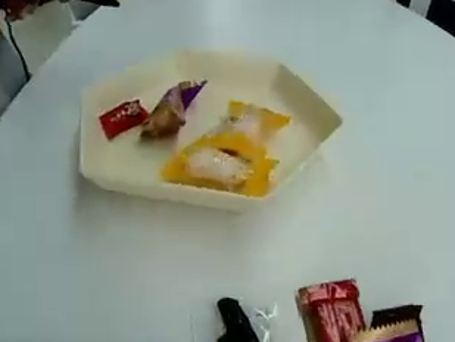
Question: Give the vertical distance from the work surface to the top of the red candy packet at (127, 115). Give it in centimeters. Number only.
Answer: 2.2

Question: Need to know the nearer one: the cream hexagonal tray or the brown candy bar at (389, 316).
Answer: brown candy bar

